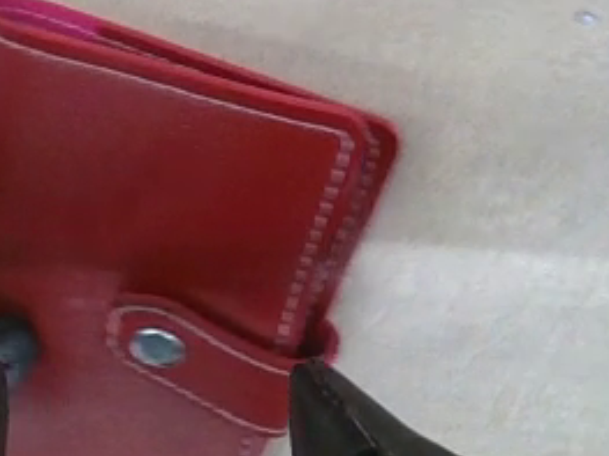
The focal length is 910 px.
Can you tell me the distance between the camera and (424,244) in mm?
178

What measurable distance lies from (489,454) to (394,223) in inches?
2.28

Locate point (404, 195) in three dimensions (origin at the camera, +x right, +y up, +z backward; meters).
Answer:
(0.018, 0.006, -0.174)

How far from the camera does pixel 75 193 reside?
15.7 centimetres

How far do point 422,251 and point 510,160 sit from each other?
23 millimetres

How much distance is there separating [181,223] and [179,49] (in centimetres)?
3.1

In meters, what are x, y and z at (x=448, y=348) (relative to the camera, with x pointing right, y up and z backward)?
(0.028, -0.024, -0.187)

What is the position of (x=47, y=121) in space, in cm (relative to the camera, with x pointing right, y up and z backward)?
(-4.4, 1.8, -15.1)

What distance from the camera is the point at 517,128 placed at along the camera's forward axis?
6.57 inches

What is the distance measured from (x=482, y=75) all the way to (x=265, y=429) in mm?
76

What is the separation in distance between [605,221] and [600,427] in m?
0.046

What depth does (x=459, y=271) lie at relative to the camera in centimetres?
18.0

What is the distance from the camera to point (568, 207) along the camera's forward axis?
0.566 ft

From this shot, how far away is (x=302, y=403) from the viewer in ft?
0.456

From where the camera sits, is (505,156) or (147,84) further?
(505,156)

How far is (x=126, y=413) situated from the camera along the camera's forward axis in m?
0.179

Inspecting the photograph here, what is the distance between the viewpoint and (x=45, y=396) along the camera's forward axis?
0.589 ft

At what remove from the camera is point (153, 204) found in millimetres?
157

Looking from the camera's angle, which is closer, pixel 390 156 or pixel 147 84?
pixel 147 84
